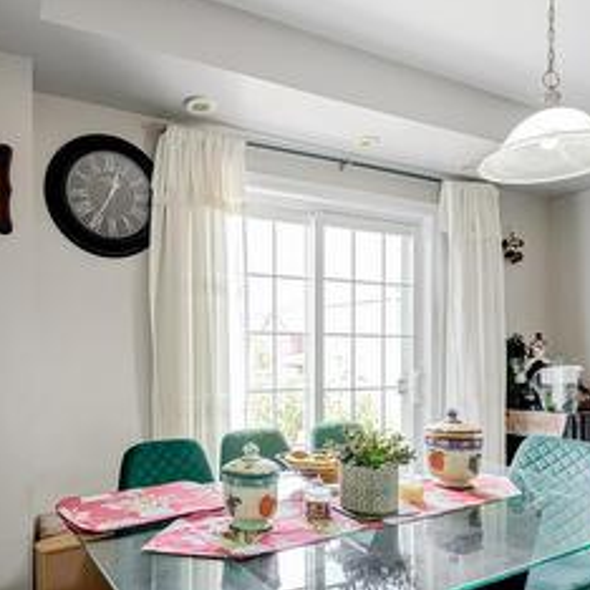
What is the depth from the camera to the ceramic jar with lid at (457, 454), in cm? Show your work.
Edges: (454, 409), (454, 488)
Actual size across the line of sight ≈ 27.2 cm
Apparent size = 488 - 409 = 79 px
Focal length ≈ 550 px
Depth = focal length · actual size / apparent size = 550 · 27.2 / 79 = 189.4 cm
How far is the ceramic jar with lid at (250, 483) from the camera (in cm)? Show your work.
Edges: (250, 442), (250, 533)
Actual size across the line of sight ≈ 23.9 cm
Apparent size = 533 - 442 = 91 px
Depth = focal length · actual size / apparent size = 550 · 23.9 / 91 = 144.5 cm
